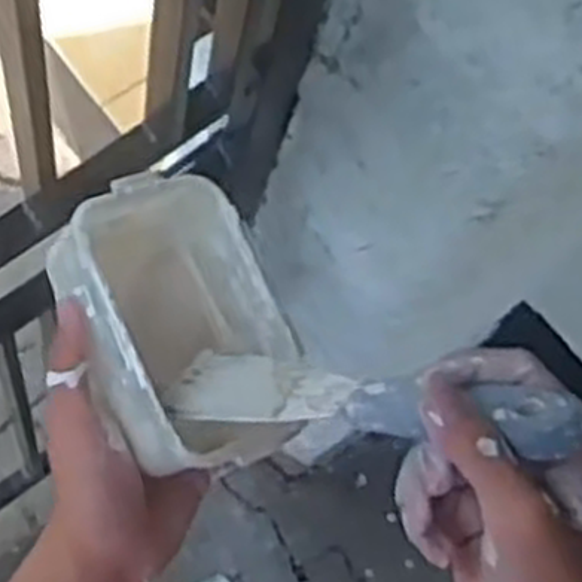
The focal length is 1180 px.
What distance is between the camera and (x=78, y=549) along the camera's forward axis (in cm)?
53.6

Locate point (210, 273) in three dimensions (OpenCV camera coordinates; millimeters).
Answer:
(-42, -9, 619)

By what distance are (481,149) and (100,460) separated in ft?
1.588

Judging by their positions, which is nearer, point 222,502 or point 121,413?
point 121,413

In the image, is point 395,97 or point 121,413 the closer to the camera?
point 121,413

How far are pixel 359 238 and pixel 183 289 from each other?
2.227ft

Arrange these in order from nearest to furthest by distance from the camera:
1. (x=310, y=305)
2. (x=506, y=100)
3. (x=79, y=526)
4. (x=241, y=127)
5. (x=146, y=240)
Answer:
(x=79, y=526), (x=146, y=240), (x=506, y=100), (x=241, y=127), (x=310, y=305)

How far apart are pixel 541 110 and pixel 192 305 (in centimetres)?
35.4

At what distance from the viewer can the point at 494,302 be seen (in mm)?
1892

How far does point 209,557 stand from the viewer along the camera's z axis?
2.013 meters

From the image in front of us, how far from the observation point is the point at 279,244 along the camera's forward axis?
147.0 centimetres

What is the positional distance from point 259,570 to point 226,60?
1.224 m

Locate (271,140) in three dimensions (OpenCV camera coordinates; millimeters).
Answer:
(-21, -155, 1224)

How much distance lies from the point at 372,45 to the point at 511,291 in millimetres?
930

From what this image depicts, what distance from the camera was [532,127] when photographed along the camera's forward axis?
2.868 ft

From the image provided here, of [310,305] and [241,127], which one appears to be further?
[310,305]

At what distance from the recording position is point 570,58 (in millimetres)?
789

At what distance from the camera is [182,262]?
61.9cm

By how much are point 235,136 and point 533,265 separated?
28.05 inches

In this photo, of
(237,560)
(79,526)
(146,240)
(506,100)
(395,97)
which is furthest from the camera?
(237,560)

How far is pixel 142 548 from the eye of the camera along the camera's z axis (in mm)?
556

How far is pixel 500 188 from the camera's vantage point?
0.957 meters

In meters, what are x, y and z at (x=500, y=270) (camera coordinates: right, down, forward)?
(0.313, -0.032, 1.834)
